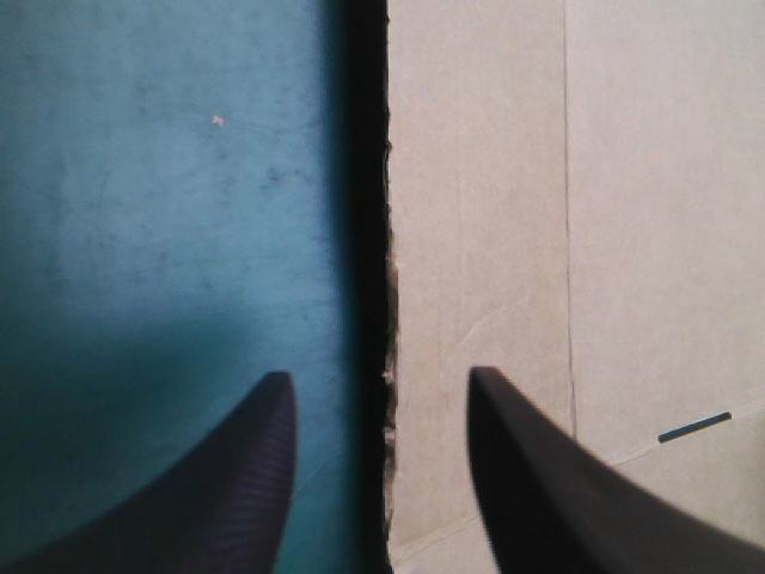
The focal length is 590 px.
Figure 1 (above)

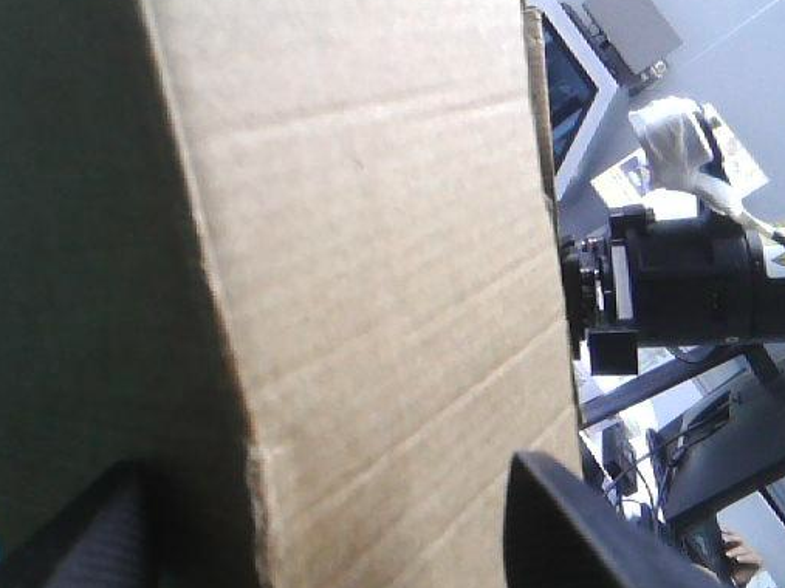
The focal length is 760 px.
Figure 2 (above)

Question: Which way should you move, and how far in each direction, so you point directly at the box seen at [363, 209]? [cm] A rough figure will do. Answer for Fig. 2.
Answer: right: 0; up: 4

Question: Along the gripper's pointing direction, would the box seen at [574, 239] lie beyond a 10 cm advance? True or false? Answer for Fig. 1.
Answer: True.

